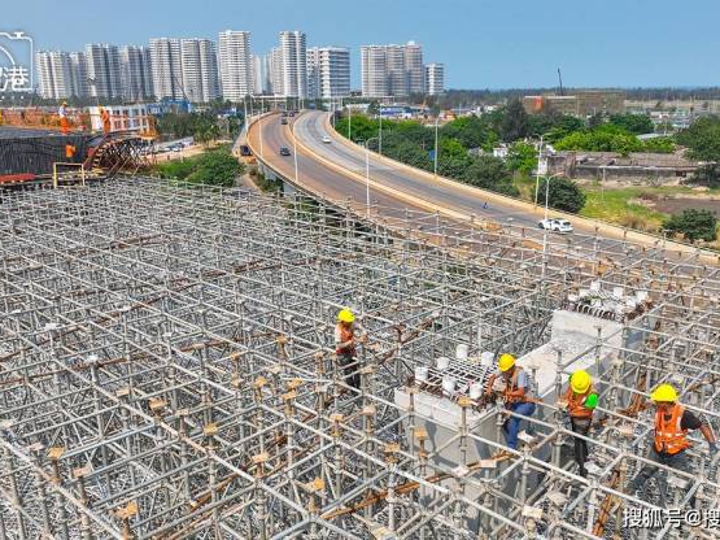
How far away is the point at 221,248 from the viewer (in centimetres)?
2058

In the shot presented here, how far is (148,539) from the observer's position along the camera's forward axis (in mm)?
7263

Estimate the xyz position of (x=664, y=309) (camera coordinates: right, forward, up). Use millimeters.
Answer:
(7964, 15998, -1033)

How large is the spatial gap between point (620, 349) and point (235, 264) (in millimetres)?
11982

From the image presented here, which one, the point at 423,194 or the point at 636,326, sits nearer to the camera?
the point at 636,326

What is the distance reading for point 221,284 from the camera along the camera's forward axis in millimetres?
17905

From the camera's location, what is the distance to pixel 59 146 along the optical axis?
36.7m

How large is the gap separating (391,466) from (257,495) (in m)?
1.67

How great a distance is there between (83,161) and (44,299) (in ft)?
84.8

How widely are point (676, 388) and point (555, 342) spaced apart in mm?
3217

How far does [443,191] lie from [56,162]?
3189 centimetres

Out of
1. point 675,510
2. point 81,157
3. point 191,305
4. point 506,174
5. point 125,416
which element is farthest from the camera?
point 506,174

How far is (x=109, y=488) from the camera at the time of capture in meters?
10.5

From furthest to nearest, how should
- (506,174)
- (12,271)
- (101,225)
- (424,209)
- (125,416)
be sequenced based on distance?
(506,174) > (424,209) > (101,225) > (12,271) > (125,416)

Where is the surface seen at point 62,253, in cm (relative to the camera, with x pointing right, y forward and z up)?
(-897, 1912, 49)

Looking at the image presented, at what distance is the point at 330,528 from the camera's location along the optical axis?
23.1ft

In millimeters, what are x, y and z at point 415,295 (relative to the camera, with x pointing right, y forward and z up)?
(1450, 16071, -655)

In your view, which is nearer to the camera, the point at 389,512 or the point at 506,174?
the point at 389,512

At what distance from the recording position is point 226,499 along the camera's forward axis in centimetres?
728

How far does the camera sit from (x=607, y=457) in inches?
386

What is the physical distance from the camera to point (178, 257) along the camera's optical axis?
62.9 feet

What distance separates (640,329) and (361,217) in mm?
14417

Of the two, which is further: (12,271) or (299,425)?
(12,271)
